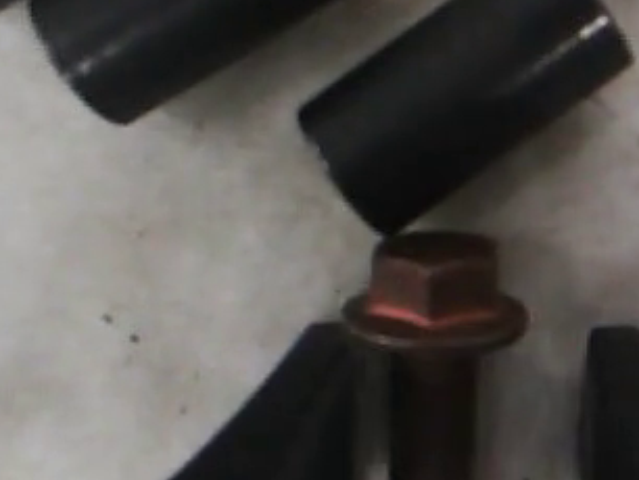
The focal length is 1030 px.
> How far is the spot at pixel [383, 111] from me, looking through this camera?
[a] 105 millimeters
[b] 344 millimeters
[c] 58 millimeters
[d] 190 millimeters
a
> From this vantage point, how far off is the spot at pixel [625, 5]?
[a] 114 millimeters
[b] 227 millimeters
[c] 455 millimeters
a
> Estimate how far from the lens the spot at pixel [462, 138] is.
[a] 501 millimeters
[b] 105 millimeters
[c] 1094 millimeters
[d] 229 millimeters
b
